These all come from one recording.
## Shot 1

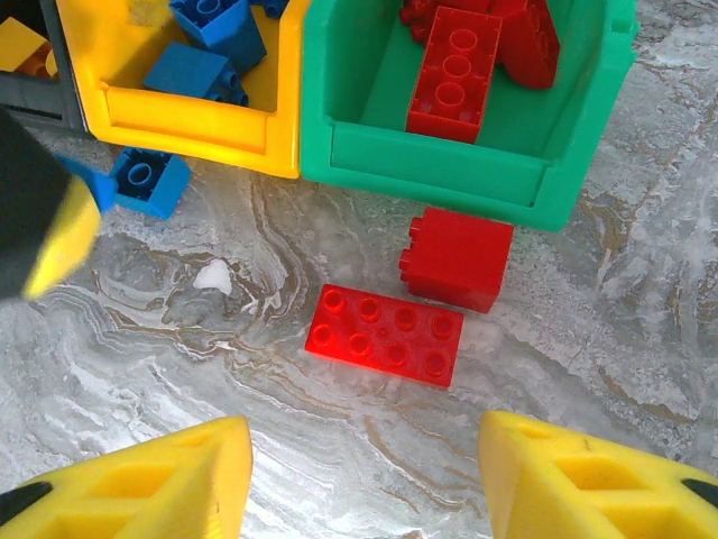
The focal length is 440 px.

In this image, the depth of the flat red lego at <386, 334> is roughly 7 inches.
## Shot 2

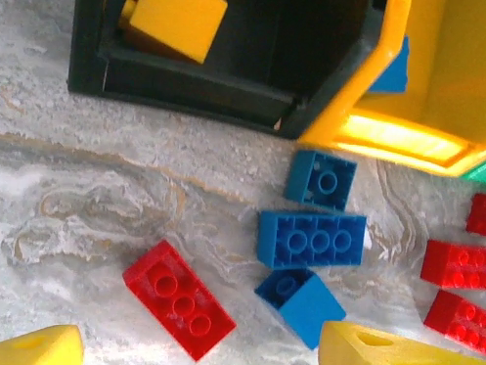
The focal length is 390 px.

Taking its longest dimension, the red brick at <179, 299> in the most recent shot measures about 3 inches.
